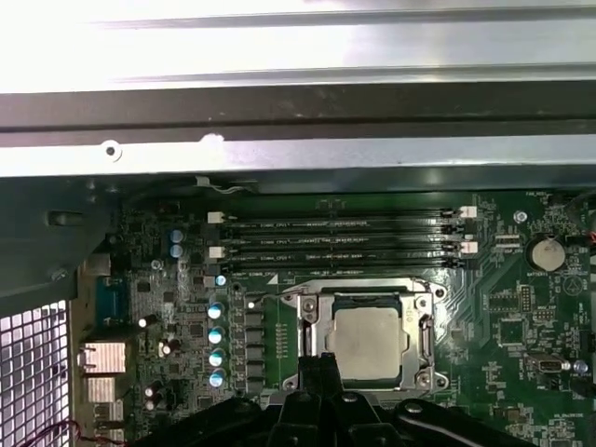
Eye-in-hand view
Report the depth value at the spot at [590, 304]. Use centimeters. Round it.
Roughly 23 cm from the viewpoint.
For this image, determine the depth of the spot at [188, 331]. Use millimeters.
About 230 mm.
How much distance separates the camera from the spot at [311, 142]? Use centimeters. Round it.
Its depth is about 8 cm.
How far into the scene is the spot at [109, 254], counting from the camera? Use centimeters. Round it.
21 cm from the camera.
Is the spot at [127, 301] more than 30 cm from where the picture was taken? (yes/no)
No
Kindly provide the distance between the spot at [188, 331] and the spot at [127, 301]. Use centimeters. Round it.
Best guess: 4 cm.
